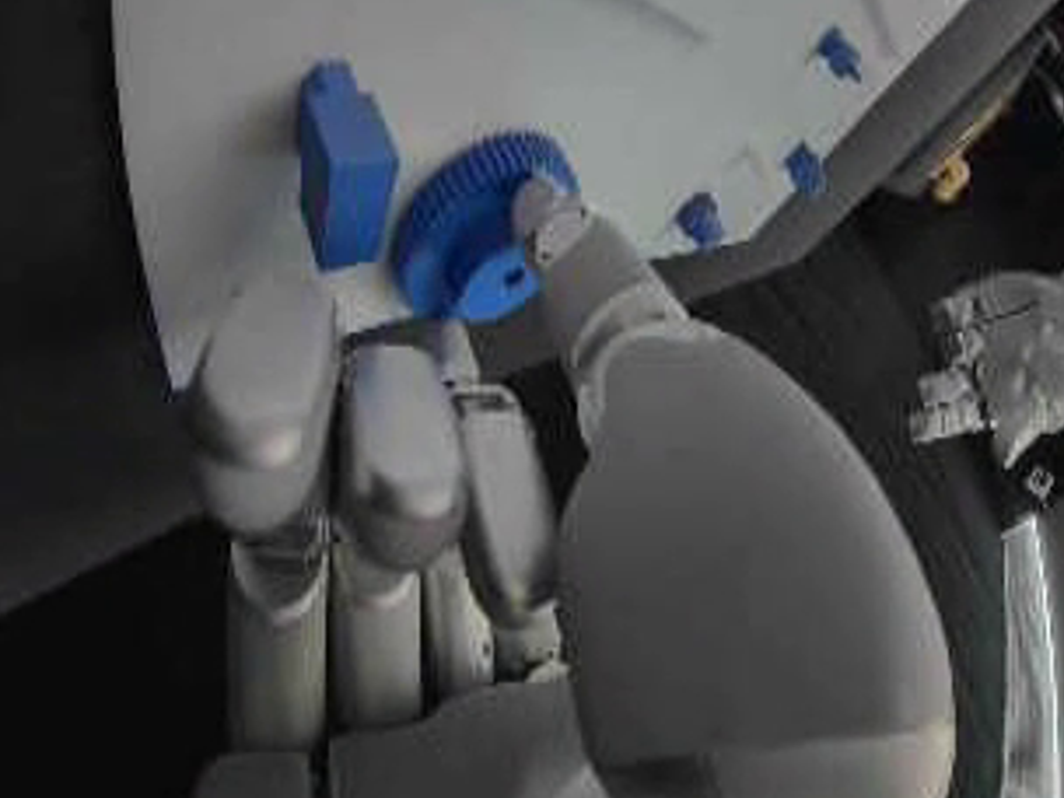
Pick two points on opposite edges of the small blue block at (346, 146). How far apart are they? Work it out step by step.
Real span ~ 3.1 cm
Endpoints: (338, 66), (358, 264)
Span in the image = sqrt((358 - 338)**2 + (264 - 66)**2) = 199 px
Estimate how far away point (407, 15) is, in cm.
7.6
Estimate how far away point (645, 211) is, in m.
0.21
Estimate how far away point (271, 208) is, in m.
0.09
